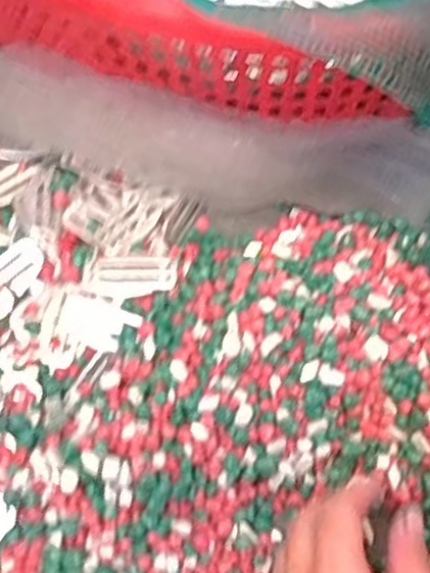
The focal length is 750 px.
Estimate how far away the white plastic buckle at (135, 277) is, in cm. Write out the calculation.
Edges: (83, 281), (176, 274)
Physical size ≈ 6.7 cm
Apparent size = √((176 − 83)² + (281 − 274)²) = 93 px
Depth = focal length × physical size ÷ apparent size = 750 × 6.7 ÷ 93 = 54.0 cm
